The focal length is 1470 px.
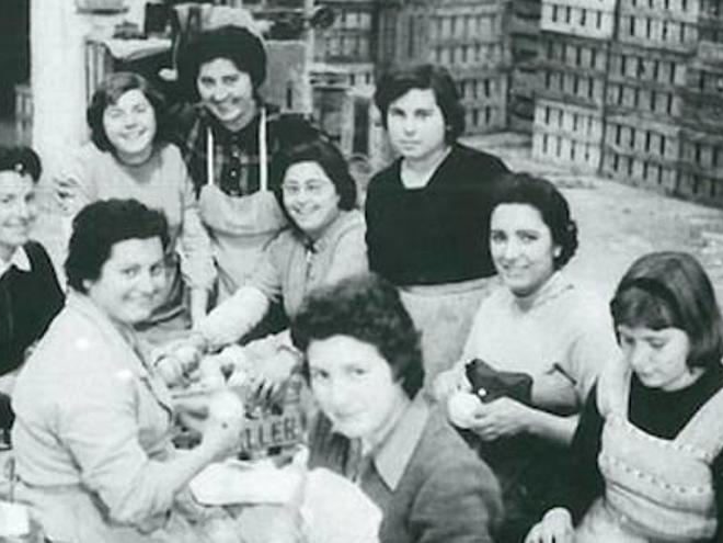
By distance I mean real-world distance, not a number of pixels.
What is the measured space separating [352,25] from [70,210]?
6372 millimetres

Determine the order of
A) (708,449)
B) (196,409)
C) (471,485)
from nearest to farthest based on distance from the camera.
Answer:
(471,485) < (708,449) < (196,409)

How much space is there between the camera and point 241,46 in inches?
201

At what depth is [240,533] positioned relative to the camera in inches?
142

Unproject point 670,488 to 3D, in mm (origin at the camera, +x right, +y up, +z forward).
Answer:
(698, -490, 3341)

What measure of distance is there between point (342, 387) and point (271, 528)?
543 millimetres

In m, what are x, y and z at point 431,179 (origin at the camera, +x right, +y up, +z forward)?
(0.22, 0.29, 4.57)

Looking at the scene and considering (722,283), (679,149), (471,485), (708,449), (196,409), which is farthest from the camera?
(679,149)

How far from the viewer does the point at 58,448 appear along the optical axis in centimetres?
343

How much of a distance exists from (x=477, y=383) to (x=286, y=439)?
0.67m

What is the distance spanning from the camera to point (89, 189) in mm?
5161

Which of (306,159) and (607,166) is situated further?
(607,166)

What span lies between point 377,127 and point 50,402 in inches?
239

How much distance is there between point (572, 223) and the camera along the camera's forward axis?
13.2ft

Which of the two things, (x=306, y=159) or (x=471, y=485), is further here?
(x=306, y=159)

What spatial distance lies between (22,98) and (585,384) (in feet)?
22.8

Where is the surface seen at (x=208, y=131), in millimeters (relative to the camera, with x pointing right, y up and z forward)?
(-543, 499, 5222)

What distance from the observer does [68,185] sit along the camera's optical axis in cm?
518

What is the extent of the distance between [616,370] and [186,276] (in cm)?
205

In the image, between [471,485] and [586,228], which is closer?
[471,485]

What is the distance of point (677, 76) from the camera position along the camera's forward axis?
402 inches

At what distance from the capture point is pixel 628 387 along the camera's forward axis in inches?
137

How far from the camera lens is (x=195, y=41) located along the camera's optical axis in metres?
5.25
